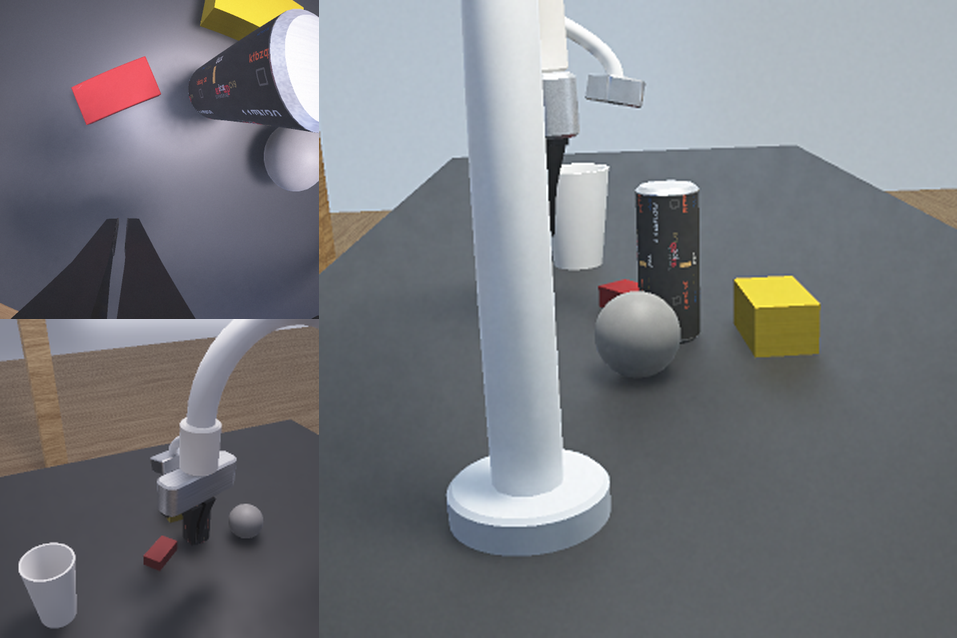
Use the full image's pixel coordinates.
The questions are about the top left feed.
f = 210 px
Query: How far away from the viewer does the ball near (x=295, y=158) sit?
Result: 15.3 centimetres.
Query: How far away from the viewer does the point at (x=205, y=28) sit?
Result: 17.8 centimetres.
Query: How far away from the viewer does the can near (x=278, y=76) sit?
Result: 6.3 centimetres.
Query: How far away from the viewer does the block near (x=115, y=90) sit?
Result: 16.2 centimetres.
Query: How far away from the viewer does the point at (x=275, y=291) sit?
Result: 26.9 centimetres.
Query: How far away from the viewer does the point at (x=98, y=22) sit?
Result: 16.6 centimetres.
